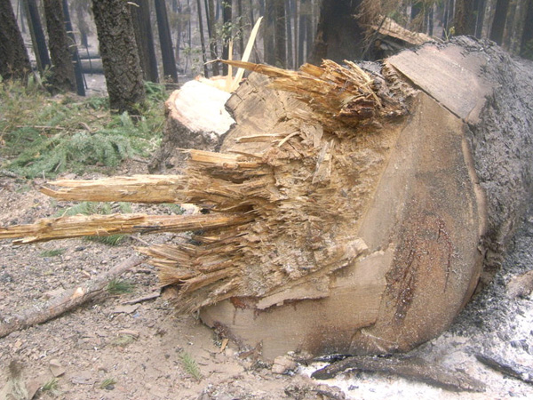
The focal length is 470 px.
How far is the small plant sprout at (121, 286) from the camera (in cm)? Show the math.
Endpoints: (108, 286), (133, 288)
Real size: about 15.2 cm
Size in the image = sqrt((133 - 108)^2 + (288 - 286)^2) = 25 px
Depth = focal length * real size / size in the image = 470 * 15.2 / 25 = 285.8 cm
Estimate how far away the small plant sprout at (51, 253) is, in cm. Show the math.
Endpoints: (40, 254), (65, 251)
Real size: about 17.3 cm
Size in the image = sqrt((65 - 40)^2 + (254 - 251)^2) = 25 px
Depth = focal length * real size / size in the image = 470 * 17.3 / 25 = 325.2 cm
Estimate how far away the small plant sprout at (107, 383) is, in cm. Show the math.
Endpoints: (100, 384), (115, 384)
Real size: about 6.9 cm
Size in the image = 115 - 100 = 15 px
Depth = focal length * real size / size in the image = 470 * 6.9 / 15 = 216.2 cm
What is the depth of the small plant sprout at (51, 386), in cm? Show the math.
Endpoints: (52, 378), (52, 396)
Real size: about 7.9 cm
Size in the image = 396 - 378 = 18 px
Depth = focal length * real size / size in the image = 470 * 7.9 / 18 = 206.3 cm
